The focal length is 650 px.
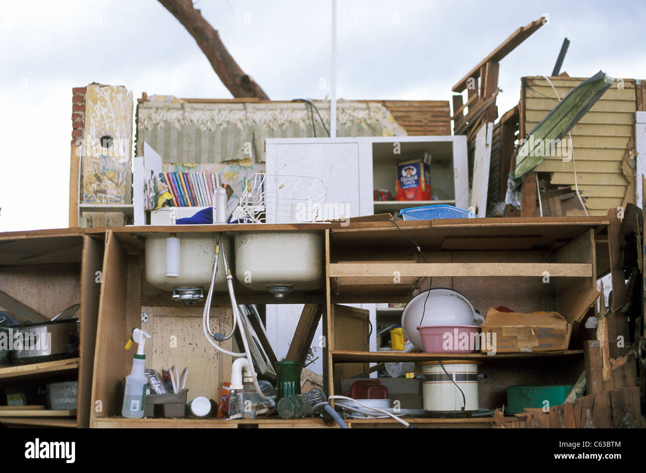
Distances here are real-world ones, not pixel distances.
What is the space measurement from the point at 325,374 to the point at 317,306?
0.55 meters

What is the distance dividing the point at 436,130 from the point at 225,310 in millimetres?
3722

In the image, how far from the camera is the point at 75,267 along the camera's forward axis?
408 centimetres

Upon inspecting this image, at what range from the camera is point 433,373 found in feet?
10.2

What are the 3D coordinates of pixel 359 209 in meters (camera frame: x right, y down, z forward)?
(0.33, -0.25, 5.95)

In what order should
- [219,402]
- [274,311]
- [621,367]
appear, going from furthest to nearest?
[274,311], [219,402], [621,367]

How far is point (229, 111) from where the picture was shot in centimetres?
676

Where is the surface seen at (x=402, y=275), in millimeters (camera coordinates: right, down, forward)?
(383, 188, 3141)

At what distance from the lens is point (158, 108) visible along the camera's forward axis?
6668 millimetres

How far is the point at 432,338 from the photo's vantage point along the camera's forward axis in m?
3.14

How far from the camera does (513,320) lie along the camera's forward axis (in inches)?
123

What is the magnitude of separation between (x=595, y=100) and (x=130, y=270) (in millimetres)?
3924

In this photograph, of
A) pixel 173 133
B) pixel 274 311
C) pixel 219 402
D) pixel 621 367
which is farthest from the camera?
pixel 173 133

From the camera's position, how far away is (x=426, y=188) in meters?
6.34

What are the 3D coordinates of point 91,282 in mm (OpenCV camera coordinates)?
(-1162, 232, 3262)

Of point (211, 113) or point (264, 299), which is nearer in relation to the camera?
point (264, 299)

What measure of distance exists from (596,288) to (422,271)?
0.87 meters

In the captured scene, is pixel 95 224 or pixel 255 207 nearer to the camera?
pixel 255 207

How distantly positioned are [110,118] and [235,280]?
3600 mm

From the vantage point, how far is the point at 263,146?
21.8 feet

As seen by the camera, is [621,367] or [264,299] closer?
[621,367]

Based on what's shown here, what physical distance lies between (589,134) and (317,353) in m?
3.05
